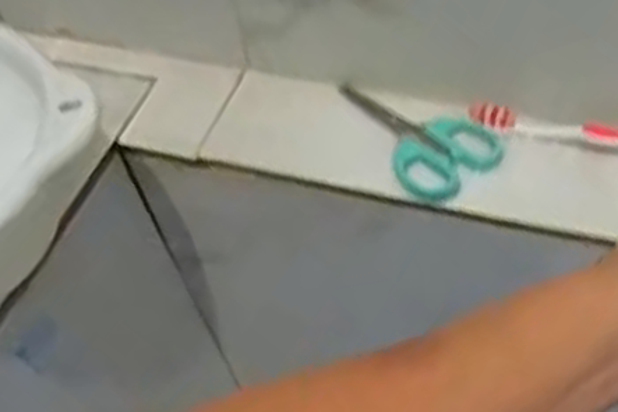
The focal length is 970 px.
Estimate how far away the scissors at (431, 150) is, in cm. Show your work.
Opposite edges: (342, 93), (501, 140)
True span across the view ≈ 10.4 cm
Apparent span = √((501 − 342)² + (140 − 93)²) = 166 px
Distance from the camera = focal length × true span / apparent span = 970 × 10.4 / 166 = 60.8 cm
